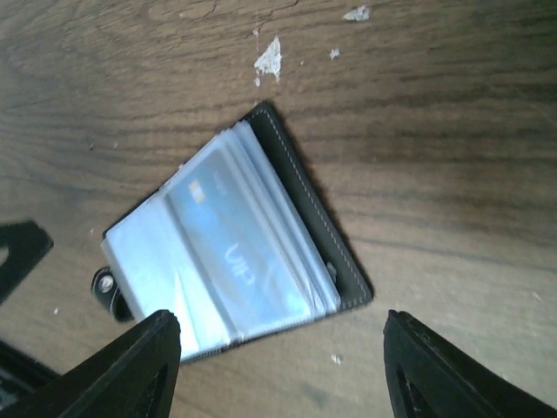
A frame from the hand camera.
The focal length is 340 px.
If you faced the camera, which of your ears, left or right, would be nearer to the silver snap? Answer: Right.
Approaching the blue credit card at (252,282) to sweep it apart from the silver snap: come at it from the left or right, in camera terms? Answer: Left.
